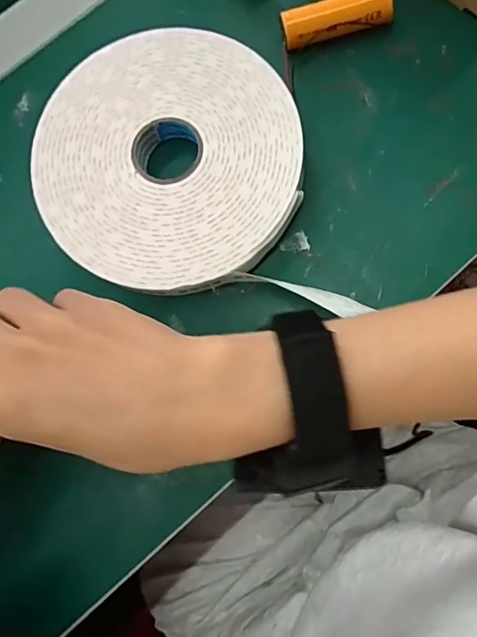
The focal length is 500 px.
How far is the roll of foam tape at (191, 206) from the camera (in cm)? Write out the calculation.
Endpoints: (30, 160), (303, 160)
Real size ~ 16.8 cm
Size in the image = 303 - 30 = 273 px
Depth = focal length * real size / size in the image = 500 * 16.8 / 273 = 30.8 cm
